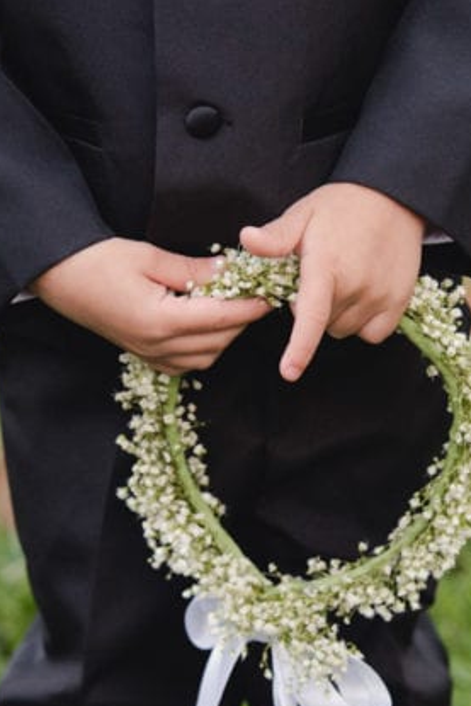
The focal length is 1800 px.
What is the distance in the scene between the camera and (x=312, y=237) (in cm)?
163

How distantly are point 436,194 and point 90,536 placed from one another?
0.52m

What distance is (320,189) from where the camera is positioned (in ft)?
5.58

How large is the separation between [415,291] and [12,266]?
0.38 meters

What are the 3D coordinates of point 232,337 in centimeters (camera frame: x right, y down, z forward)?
(0, -1, 169)

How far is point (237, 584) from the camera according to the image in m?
1.71

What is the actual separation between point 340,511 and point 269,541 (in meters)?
0.08

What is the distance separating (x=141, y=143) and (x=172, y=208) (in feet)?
0.24

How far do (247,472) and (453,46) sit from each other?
0.47 metres

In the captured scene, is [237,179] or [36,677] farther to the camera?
[36,677]

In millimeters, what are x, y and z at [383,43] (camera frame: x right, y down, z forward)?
(145, -301, 1782)

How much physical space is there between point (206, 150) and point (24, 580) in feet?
5.12

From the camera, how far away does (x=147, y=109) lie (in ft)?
5.65

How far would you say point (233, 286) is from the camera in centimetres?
166

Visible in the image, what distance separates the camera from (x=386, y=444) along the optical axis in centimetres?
185

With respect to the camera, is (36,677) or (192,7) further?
(36,677)

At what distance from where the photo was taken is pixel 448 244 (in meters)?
1.77

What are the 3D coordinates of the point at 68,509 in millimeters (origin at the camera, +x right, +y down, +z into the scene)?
(-175, 165, 1892)

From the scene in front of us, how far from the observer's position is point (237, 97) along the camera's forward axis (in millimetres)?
1677

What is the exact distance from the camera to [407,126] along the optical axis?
5.53 ft
